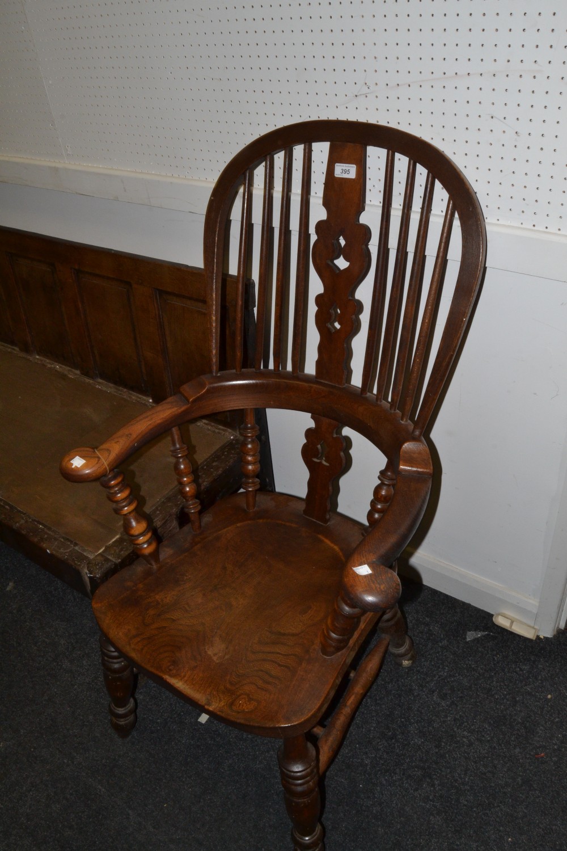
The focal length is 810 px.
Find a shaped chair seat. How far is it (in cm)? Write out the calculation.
Position in the image: (239, 614)
Endpoints: (111, 641), (338, 590)
Size in the image = sqrt((338 - 111)^2 + (641 - 590)^2) = 233 px
Actual size ≈ 37.6 cm
Distance = focal length * actual size / size in the image = 810 * 37.6 / 233 = 130.7 cm
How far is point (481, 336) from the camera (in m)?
1.408
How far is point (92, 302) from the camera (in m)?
1.835
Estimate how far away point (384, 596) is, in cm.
99.5
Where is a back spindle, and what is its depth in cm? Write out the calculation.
Position in the image: (396, 286)
Endpoints: (381, 400), (413, 161)
Size in the image = sqrt((413 - 381)^2 + (400 - 161)^2) = 241 px
Actual size ≈ 37.4 cm
Distance = focal length * actual size / size in the image = 810 * 37.4 / 241 = 125.7 cm
